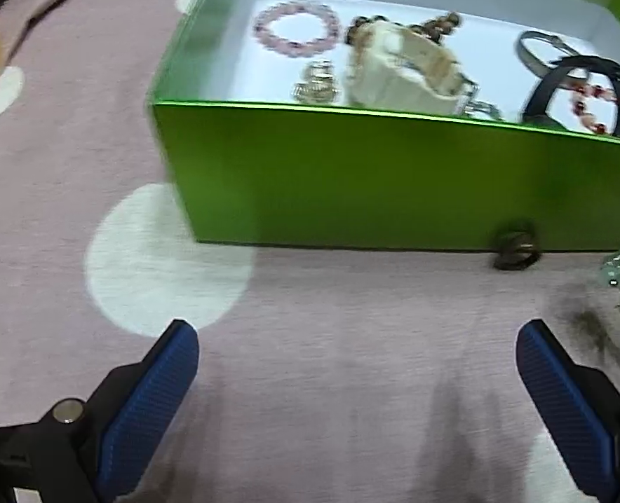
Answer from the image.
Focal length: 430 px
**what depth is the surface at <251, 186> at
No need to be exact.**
about 14 centimetres

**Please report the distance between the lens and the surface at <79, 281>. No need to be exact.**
about 16 centimetres

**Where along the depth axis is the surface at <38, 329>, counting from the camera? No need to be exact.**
about 15 centimetres

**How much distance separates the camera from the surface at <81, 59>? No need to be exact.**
about 23 centimetres

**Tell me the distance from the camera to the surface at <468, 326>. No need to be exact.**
about 16 centimetres

